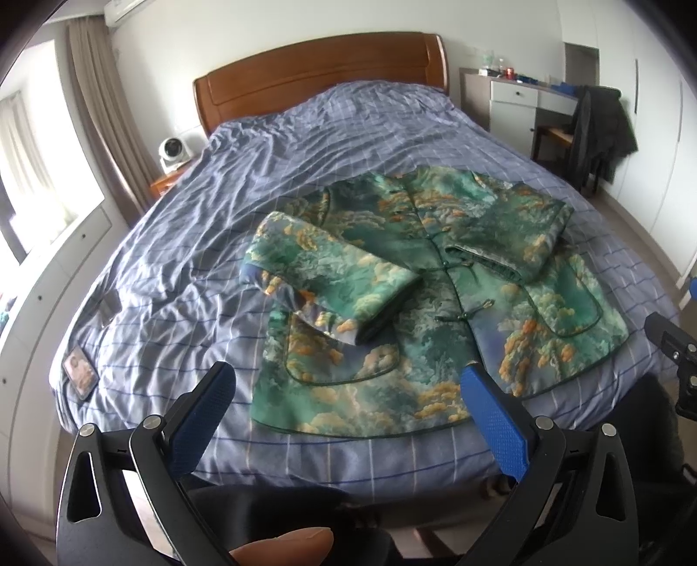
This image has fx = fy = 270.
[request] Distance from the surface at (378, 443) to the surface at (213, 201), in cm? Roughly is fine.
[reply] about 82 cm
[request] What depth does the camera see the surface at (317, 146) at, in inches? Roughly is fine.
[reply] about 38 in
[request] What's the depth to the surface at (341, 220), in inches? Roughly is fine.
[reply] about 20 in
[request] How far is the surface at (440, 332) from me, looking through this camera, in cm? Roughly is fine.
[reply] about 33 cm
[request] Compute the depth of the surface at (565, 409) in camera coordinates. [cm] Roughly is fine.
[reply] about 23 cm
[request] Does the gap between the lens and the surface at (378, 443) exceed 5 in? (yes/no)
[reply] yes
